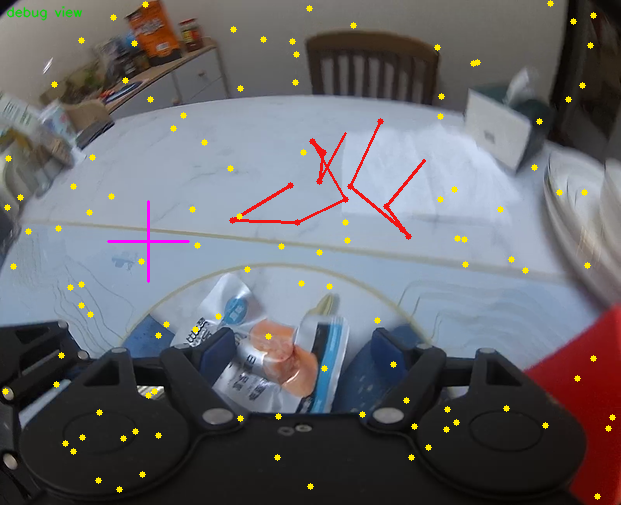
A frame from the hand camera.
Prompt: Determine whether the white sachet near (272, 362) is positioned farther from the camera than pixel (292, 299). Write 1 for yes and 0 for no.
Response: 0

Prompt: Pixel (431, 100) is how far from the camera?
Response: Around 771 millimeters.

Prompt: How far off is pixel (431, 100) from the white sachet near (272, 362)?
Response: Around 966 millimeters.

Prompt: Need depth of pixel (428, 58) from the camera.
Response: Around 652 millimeters.

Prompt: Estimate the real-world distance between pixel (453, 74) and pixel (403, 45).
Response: Around 230 millimeters.

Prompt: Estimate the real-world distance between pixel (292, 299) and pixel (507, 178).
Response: Around 275 millimeters.

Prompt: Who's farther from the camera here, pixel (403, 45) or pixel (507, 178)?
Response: Pixel (403, 45).

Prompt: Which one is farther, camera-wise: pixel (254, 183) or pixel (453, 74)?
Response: Pixel (453, 74).

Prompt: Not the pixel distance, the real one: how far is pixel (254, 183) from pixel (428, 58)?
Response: Around 786 millimeters.

